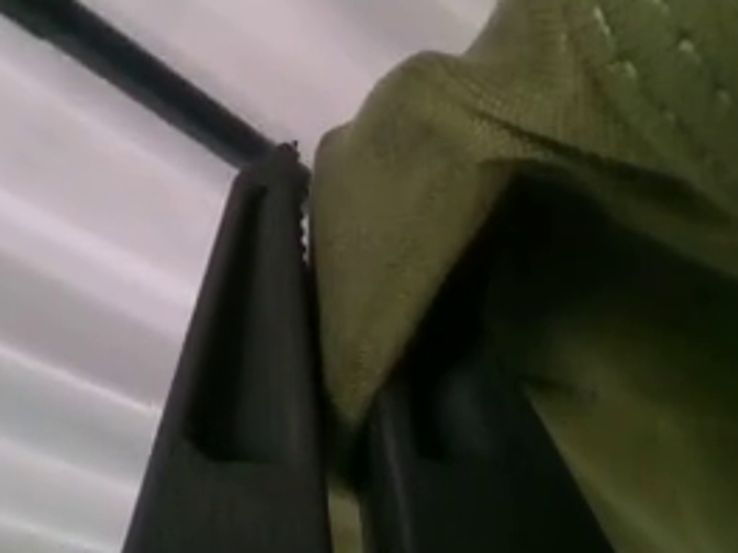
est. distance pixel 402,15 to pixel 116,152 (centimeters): 41.4
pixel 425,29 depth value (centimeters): 121.6
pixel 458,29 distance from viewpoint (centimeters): 123.2
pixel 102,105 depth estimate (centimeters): 105.6
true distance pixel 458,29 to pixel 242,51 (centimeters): 29.4
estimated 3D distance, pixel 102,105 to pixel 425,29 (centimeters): 44.1
